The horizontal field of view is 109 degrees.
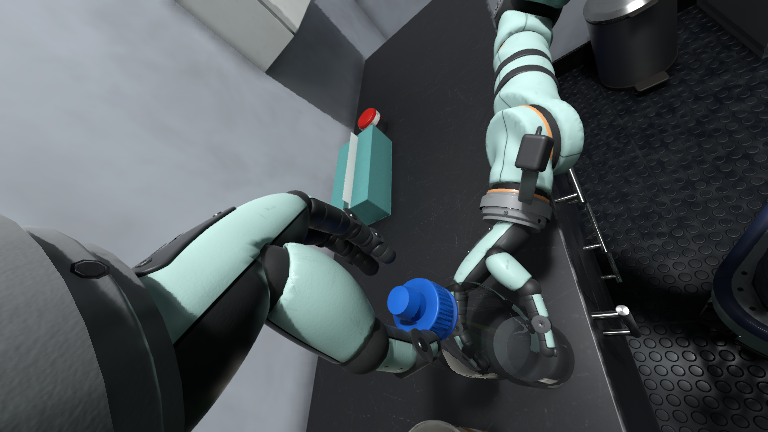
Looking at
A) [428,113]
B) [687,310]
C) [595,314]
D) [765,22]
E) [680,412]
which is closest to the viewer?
[595,314]

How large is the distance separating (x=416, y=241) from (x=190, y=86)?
1.686 ft

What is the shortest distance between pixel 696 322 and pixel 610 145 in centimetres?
68.0

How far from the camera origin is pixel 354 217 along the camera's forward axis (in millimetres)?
152

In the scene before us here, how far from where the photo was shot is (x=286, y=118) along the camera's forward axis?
682 millimetres

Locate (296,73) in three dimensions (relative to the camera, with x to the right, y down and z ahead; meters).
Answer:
(-0.241, -0.393, 0.763)

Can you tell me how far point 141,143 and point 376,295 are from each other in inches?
17.78

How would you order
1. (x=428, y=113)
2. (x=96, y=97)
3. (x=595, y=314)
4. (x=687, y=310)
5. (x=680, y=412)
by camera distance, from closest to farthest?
(x=595, y=314)
(x=96, y=97)
(x=428, y=113)
(x=680, y=412)
(x=687, y=310)

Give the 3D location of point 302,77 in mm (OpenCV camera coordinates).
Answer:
(-229, -389, 777)

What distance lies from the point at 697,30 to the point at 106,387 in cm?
181.2

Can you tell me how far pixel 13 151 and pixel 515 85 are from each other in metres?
0.594

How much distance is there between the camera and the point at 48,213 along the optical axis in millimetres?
338

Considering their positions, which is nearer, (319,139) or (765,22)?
(319,139)

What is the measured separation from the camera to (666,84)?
1080 mm

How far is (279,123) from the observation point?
66.0 centimetres

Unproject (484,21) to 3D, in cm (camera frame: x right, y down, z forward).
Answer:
(23.2, -44.9, 63.9)

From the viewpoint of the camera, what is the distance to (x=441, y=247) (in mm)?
446

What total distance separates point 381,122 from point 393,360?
2.214 feet

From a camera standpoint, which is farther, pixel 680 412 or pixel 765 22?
pixel 765 22

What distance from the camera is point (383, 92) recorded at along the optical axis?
83.4 centimetres

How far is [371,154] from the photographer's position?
58.8cm

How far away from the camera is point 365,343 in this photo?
3.37 inches

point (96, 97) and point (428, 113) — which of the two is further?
point (428, 113)
